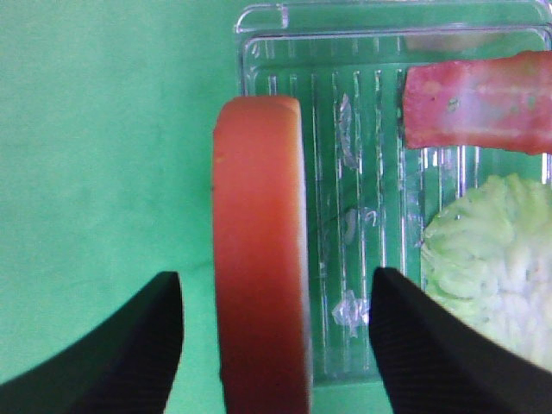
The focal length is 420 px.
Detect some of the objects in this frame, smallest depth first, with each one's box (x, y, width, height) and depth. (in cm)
1. green lettuce: [421, 174, 131, 196]; 22.1 cm
2. clear plastic tray: [235, 0, 317, 385]; 23.0 cm

